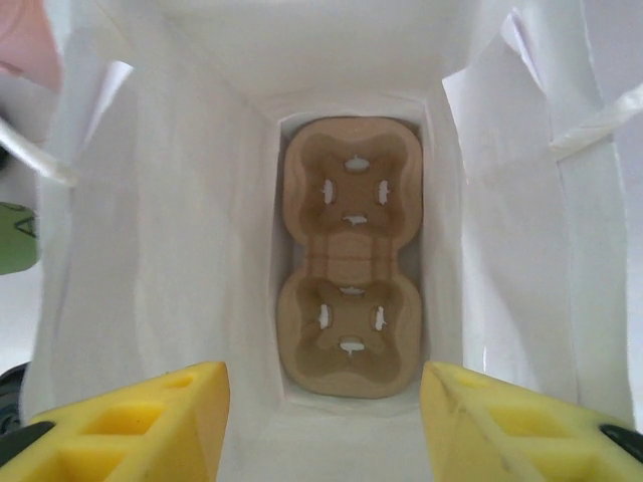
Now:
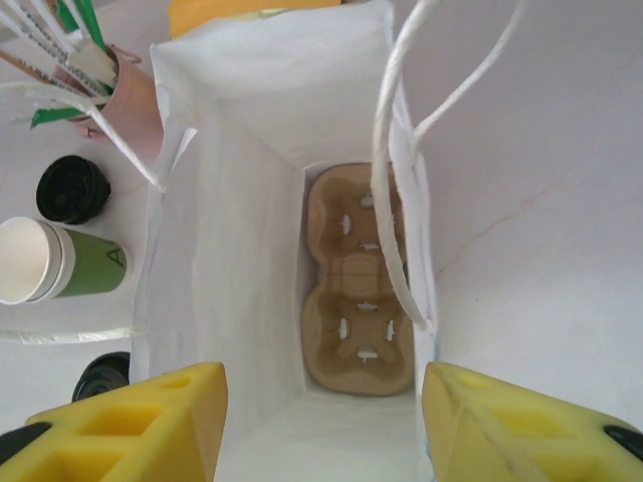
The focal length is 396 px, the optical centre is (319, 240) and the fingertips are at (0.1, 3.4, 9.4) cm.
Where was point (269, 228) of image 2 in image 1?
[239, 205]
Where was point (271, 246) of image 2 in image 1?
[241, 226]
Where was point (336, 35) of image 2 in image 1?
out of view
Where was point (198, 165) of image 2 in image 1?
[134, 121]
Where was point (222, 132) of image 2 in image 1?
[173, 70]
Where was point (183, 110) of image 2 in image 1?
[104, 26]
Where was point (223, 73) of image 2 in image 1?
out of view
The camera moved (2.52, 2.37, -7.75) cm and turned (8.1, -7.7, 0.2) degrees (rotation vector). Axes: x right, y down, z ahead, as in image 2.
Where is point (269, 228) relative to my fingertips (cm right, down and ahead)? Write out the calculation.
Match in image 1: (239, 205)
Lens distortion: small
Without the rotation = (239, 205) rotated by (-8.1, 7.7, -0.2) degrees = (293, 261)
Shift in y = 261 − 228 = 33 px
Pixels from centre = 261 − 240 = 21 px
Depth = (focal length × move down − pixels from centre × move ahead) / shift = (396 × 2.37 − 21 × (-7.75)) / 33 = (938.52 − (-162.75)) / 33 = 1101.27 / 33 = 33.4 cm
Right of the camera = (x − centre x) × depth / focal length = (269 − 319) × 33.4 / 396 = -4.2 cm
Down from the camera = (y − centre y) × depth / focal length = (228 − 240) × 33.4 / 396 = -1.0 cm
From the fingertips = (right, down, depth) − fingertips = (-4.2, -1.0, 33.4) − (0.1, 3.4, 9.4) = (-4.3, -4.4, 24.0) cm
Between the fingers? no
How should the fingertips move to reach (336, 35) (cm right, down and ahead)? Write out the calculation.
Match in image 1: out of view, so can't triangulate
Depth by eye ≈ 18.2 cm
Right of the camera = (x − centre x) × depth / focal length = (336 − 319) × 18.2 / 396 = 0.8 cm
Down from the camera = (y − centre y) × depth / focal length = (35 − 240) × 18.2 / 396 = -9.4 cm
From the fingertips = (right, down, depth) − fingertips = (0.8, -9.4, 18.2) − (0.1, 3.4, 9.4) = (0.7, -12.8, 8.8) cm
Between the fingers? no
